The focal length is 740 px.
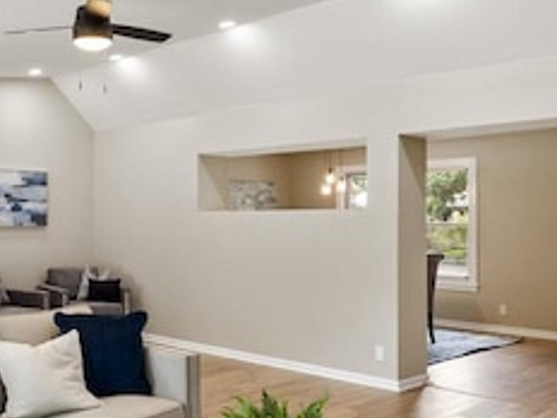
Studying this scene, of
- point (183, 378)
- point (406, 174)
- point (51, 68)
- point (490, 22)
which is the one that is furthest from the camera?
point (51, 68)

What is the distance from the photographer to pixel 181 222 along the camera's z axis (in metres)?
7.32

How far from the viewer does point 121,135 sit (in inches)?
312

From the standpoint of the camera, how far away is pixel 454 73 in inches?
217

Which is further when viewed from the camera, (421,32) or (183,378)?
(421,32)

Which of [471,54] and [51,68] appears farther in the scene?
[51,68]

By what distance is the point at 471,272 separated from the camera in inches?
354

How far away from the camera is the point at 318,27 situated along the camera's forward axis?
5.48m

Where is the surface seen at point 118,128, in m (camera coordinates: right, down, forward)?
(-1.77, -0.89, 7.94)

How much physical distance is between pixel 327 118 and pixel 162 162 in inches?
80.2

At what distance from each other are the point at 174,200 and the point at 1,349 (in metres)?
4.39

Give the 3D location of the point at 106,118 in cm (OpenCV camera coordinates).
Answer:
(-190, -99, 790)

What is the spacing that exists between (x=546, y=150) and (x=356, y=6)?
4115 millimetres

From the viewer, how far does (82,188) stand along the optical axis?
321 inches

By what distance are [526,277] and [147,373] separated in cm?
603

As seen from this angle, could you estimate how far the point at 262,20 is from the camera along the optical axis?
554 cm

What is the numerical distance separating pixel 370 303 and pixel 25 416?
3.46 metres

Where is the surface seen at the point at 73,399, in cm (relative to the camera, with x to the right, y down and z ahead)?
(-89, 83, 307)

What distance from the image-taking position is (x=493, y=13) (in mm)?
4846

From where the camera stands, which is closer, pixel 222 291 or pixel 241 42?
pixel 241 42

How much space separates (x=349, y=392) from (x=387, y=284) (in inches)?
34.0

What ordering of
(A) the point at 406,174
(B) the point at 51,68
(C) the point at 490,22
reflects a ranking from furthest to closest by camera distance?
1. (B) the point at 51,68
2. (A) the point at 406,174
3. (C) the point at 490,22

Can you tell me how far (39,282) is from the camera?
25.4ft
